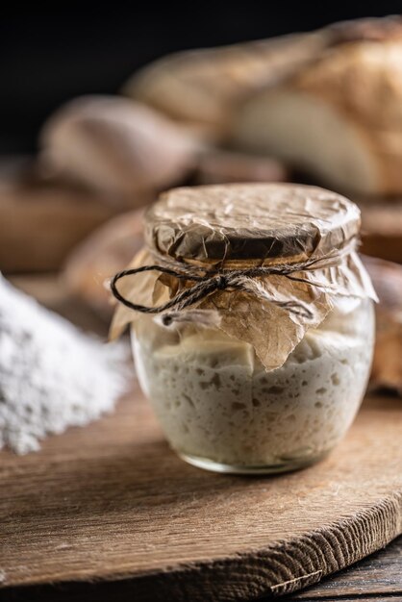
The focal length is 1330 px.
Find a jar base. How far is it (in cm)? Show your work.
Location: (253, 469)
Opposite edges: (184, 460), (330, 452)
Span in pixels = √((330 − 184)² + (460 − 452)²) = 146 px
True span ≈ 5.6 cm
Depth = focal length × true span / span in pixels = 1330 × 5.6 / 146 = 51.0 cm
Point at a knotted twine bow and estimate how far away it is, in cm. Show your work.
Location: (224, 283)
Opposite edges: (113, 292), (349, 252)
Span in pixels = √((349 − 113)² + (292 − 252)²) = 239 px
True span ≈ 8.3 cm
Depth = focal length × true span / span in pixels = 1330 × 8.3 / 239 = 46.2 cm
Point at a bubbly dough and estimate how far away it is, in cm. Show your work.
Location: (254, 397)
Opposite edges: (148, 395), (367, 378)
Span in pixels = √((367 − 148)² + (395 − 378)²) = 220 px
True span ≈ 8.0 cm
Depth = focal length × true span / span in pixels = 1330 × 8.0 / 220 = 48.4 cm
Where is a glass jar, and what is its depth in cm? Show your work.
Location: (257, 329)
Opposite edges: (242, 185), (260, 473)
Span in pixels = √((260 − 242)² + (473 − 185)²) = 289 px
True span ≈ 10.4 cm
Depth = focal length × true span / span in pixels = 1330 × 10.4 / 289 = 47.9 cm
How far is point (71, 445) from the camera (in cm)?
54.1
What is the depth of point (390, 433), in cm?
54.1
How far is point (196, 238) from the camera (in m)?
0.465
